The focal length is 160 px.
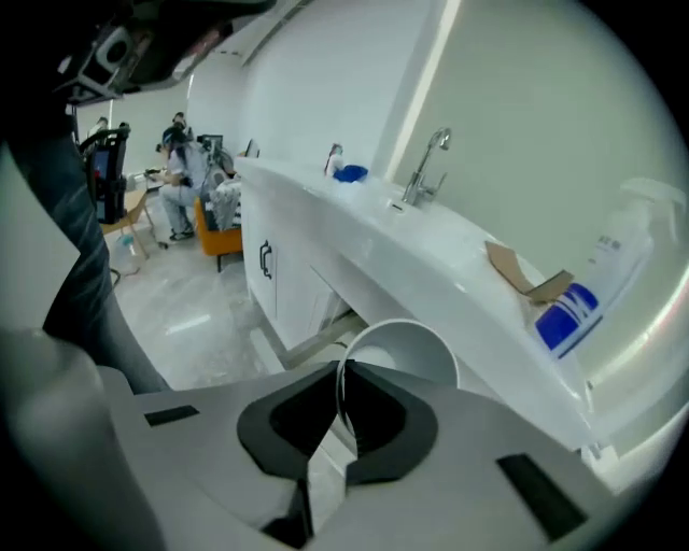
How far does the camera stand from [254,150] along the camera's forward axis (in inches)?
36.62

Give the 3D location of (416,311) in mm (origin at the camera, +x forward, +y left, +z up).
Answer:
(140, -65, -29)

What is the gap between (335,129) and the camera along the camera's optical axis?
687mm

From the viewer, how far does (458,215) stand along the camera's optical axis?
0.453 metres

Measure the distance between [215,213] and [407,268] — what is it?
3.605 ft

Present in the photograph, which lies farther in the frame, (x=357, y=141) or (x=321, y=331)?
(x=357, y=141)

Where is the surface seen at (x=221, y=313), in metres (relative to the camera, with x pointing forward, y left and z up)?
(0.804, 0.733, -0.201)

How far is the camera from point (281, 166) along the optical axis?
510 mm

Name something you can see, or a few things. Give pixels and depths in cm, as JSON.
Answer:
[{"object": "cup", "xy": [407, 352], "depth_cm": 12.0}, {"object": "faucet", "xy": [413, 186], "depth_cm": 47.5}]

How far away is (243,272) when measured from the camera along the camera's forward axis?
107.8 cm

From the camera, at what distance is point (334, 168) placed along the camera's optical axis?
25.30 inches

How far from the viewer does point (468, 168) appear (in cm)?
49.0

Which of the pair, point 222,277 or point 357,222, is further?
point 222,277

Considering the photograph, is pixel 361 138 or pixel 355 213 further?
pixel 361 138

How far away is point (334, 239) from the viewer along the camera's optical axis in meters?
0.190

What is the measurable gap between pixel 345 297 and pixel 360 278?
2.28 inches

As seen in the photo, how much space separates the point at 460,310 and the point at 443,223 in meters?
0.452

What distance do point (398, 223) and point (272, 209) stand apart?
349 mm
